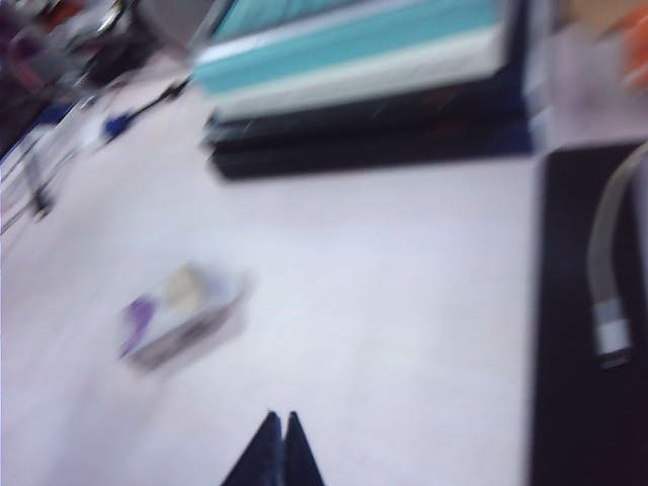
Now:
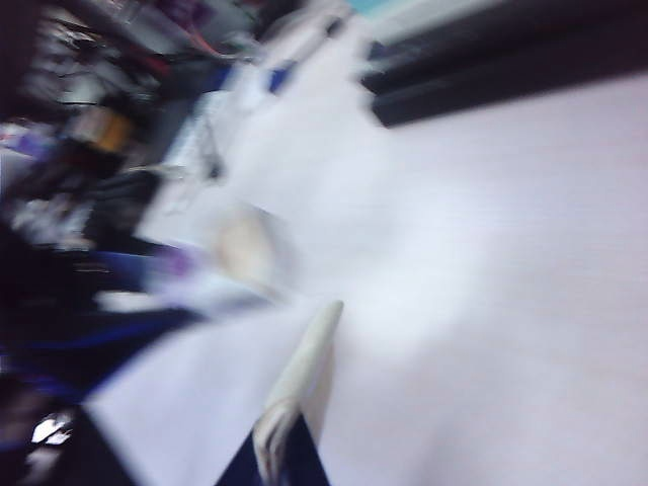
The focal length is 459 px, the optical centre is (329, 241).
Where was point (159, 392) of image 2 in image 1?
out of view
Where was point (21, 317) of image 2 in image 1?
out of view
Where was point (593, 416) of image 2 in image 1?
[367, 376]
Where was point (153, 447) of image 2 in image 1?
out of view
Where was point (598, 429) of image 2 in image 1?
[370, 384]
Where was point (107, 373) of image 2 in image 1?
out of view
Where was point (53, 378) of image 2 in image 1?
out of view
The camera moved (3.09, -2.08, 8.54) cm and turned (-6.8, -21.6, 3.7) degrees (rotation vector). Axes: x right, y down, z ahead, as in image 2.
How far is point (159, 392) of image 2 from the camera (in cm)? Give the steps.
In image 1: out of view, so can't triangulate
Depth by eye ≈ 43.5 cm
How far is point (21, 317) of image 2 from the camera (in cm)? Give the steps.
In image 1: out of view, so can't triangulate
Depth by eye ≈ 25.4 cm
